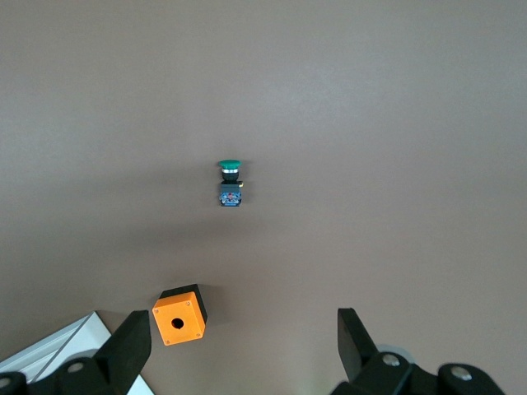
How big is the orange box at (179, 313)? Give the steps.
Real size ≈ 9.6 cm
Opposite edges: (174, 289), (186, 340)
Size in pixels = √((186 − 174)² + (340 − 289)²) = 52 px
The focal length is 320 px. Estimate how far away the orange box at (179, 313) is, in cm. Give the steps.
Depth = focal length × real size / size in pixels = 320 × 9.6 / 52 = 59.1 cm
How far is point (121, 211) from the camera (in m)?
0.582
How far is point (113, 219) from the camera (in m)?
0.586
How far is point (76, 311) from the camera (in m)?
0.624
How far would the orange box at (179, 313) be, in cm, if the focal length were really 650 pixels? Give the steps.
Depth = focal length × real size / size in pixels = 650 × 9.6 / 52 = 120.0 cm
